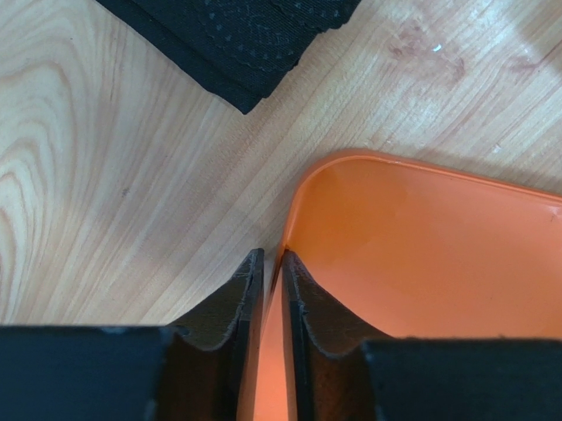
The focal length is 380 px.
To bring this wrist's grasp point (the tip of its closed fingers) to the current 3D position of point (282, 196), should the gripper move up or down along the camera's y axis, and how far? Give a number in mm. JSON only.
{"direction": "up", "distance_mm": 26}

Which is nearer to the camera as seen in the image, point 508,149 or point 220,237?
point 508,149

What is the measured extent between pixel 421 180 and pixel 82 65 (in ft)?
0.405

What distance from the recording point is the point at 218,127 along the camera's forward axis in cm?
13.3

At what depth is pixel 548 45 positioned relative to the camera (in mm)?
114

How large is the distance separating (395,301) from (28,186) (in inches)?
6.11

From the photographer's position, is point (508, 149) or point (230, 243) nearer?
point (508, 149)

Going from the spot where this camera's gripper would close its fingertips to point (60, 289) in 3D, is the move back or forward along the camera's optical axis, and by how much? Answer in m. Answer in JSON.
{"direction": "forward", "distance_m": 0.021}

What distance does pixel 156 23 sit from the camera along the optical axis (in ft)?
0.360

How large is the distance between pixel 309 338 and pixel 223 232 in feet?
0.286

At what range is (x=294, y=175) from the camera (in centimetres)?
13.8

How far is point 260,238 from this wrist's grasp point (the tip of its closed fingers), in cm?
1.1

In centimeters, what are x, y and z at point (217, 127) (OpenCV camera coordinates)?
(-2.2, -2.9, 13.3)

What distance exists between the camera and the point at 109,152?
14.0 centimetres

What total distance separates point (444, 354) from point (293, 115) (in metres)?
0.107

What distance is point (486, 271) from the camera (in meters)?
0.146

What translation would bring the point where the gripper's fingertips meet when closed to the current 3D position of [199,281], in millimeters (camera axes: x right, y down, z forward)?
(-32, 10, 12)

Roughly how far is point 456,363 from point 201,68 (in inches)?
4.07

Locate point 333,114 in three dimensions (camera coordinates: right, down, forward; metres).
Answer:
(0.018, -0.032, 0.128)

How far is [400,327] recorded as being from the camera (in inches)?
6.36

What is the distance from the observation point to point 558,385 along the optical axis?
0.030 metres

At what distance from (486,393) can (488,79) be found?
0.381 feet

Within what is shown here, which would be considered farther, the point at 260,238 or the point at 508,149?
the point at 260,238

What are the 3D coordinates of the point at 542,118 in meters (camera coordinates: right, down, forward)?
(0.084, -0.030, 0.123)

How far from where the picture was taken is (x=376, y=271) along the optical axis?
0.152 meters
